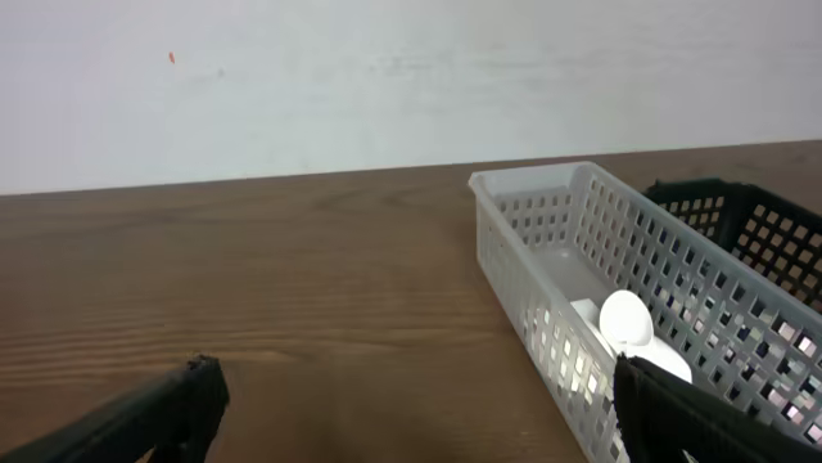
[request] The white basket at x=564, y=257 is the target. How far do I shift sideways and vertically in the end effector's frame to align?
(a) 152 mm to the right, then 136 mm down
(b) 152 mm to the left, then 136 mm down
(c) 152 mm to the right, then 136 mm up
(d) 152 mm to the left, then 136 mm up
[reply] (a)
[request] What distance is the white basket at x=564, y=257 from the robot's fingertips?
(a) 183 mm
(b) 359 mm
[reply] (b)
